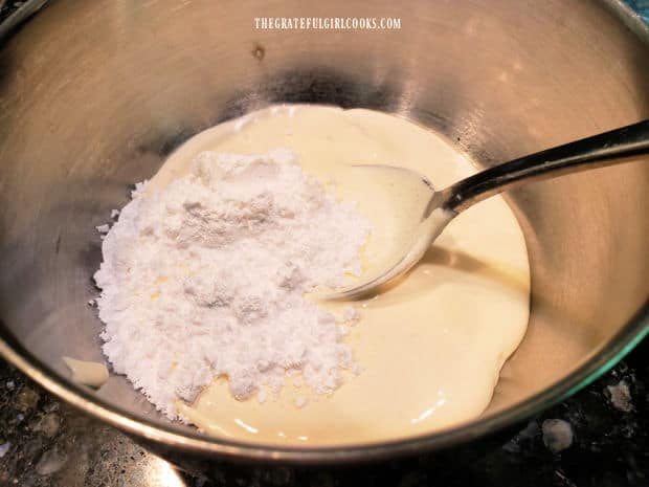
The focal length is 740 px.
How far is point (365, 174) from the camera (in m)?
0.24
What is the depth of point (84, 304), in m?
0.21
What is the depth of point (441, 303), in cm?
21.4
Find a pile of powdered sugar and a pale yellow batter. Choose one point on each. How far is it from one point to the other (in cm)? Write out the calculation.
Pile of powdered sugar: pixel (228, 279), depth ≈ 20.3 cm
Pale yellow batter: pixel (405, 323), depth ≈ 20.9 cm
Offset in the image plane ≈ 5.1 cm
Depth offset = 20.9 - 20.3 = 0.6 cm
Distance = sqrt(offset in the image plane^2 + depth offset^2) = sqrt(5.1^2 + 0.6^2) = 5.1 cm
